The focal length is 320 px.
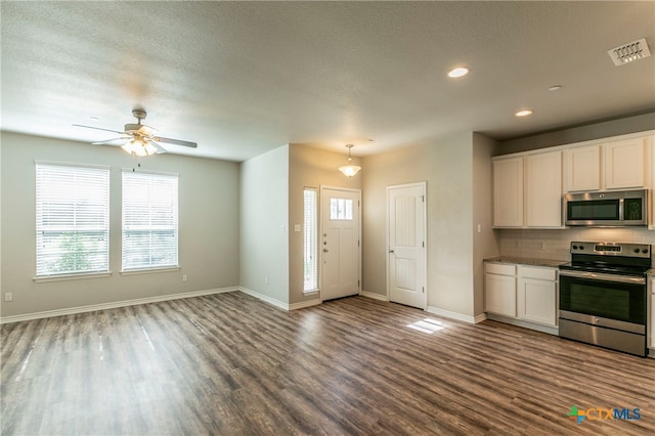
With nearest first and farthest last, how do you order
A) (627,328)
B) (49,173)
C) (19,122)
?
(627,328) → (19,122) → (49,173)

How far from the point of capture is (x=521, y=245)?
4988mm

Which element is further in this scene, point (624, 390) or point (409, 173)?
point (409, 173)

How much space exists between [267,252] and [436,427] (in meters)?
4.27

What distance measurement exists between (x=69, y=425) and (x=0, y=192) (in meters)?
4.24

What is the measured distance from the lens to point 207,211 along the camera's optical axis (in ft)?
21.7

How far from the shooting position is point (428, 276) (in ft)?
17.1

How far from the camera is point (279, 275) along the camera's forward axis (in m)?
5.60

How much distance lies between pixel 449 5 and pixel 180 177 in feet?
18.7

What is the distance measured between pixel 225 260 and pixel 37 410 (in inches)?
173

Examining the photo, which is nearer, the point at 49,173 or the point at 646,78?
the point at 646,78

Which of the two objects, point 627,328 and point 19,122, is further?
point 19,122

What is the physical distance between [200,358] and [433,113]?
391 centimetres

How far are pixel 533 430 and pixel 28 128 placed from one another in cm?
677

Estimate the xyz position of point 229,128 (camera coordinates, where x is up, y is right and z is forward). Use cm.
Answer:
(127, -138, 446)

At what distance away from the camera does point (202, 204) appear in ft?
21.4

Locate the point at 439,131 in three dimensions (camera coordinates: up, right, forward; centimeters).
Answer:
(127, 164, 462)

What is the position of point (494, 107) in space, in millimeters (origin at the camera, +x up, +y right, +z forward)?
(1279, 1945, 3672)

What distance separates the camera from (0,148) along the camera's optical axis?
4.68 meters

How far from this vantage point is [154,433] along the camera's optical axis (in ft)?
7.32

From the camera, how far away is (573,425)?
7.59ft

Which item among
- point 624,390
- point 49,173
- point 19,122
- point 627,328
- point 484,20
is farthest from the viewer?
point 49,173

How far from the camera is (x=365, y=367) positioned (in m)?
3.23
